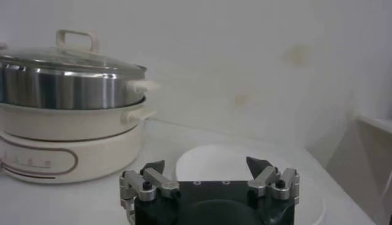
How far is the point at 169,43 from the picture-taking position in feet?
2.404

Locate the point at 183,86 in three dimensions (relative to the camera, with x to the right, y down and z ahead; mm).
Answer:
(-55, -104, 762)

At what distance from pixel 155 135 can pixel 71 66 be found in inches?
15.10

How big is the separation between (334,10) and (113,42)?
75.7 cm

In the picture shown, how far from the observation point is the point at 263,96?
2.376ft

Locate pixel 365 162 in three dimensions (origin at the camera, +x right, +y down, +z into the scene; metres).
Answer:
(0.602, 0.171, 0.725)

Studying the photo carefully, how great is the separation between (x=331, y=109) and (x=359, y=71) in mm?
146

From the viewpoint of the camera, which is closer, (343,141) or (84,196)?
(84,196)

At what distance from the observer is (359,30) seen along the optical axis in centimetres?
62.5

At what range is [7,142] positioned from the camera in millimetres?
360

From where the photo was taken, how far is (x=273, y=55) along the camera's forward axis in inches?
26.92

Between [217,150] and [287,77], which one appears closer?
[217,150]

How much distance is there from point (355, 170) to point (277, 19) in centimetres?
61.0

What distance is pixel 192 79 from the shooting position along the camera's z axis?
75.0 cm

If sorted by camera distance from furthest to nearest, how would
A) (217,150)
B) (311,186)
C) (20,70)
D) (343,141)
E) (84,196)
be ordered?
(343,141) > (217,150) > (311,186) > (84,196) > (20,70)

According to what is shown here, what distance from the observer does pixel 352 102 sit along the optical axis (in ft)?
2.240

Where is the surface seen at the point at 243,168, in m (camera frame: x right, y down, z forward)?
(0.117, 0.139, 0.525)

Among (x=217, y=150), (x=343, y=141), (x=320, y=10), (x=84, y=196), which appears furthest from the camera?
(x=343, y=141)

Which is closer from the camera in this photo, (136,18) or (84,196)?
(84,196)

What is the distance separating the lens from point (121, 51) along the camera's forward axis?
0.771m

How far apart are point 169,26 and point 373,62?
2.229ft

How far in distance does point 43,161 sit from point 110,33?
1.850 ft

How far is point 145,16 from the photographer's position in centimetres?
72.5
